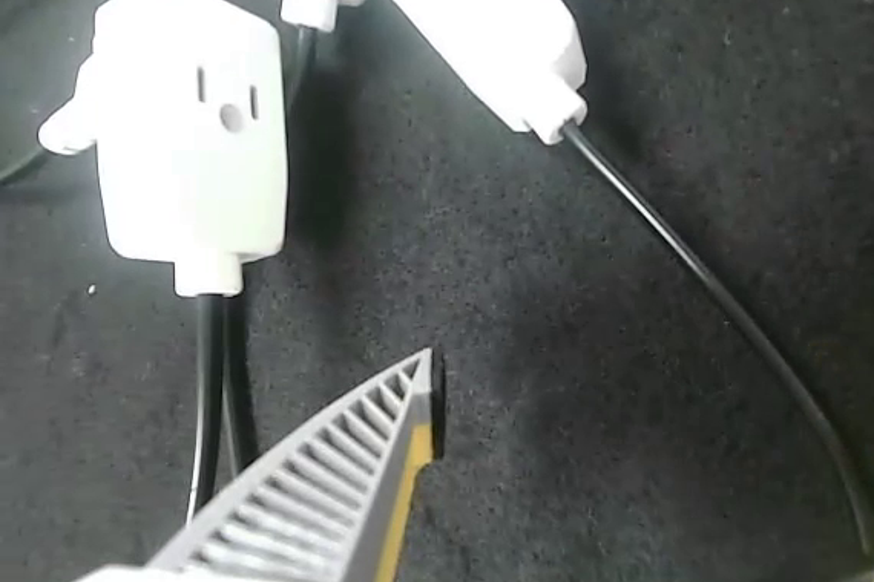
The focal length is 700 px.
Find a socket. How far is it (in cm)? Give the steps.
Position in the image: (190, 135)
Opposite edges: (126, 257), (246, 12)
Size in the image = √((246 - 126)² + (257 - 12)²) = 273 px
Real size ≈ 5.2 cm
Distance = focal length × real size / size in the image = 700 × 5.2 / 273 = 13.3 cm
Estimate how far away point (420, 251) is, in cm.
14.5
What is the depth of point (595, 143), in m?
0.134
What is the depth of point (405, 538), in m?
0.143
